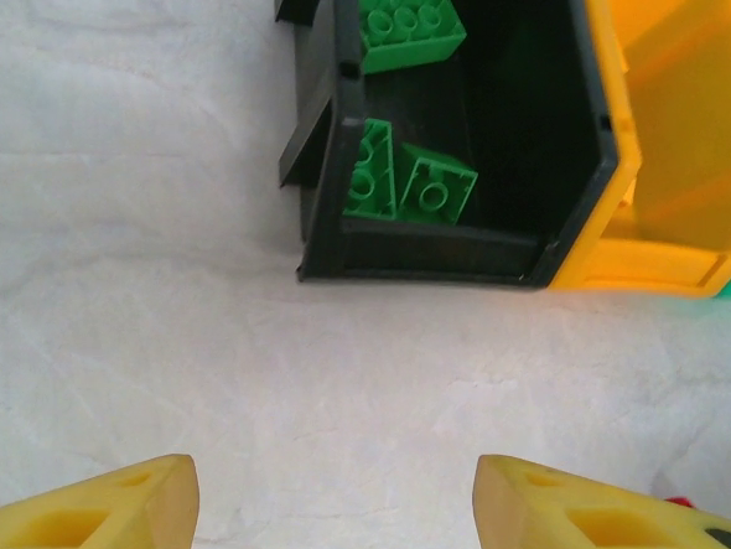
[request] If the orange container seen at (641, 250) were pushed to the left in the image, would it end up nearer the photo's centre?
[reply] Yes.
[request] To make the centring error on the orange container seen at (641, 250) worse, should the camera be rotated right or left?
[reply] Left.
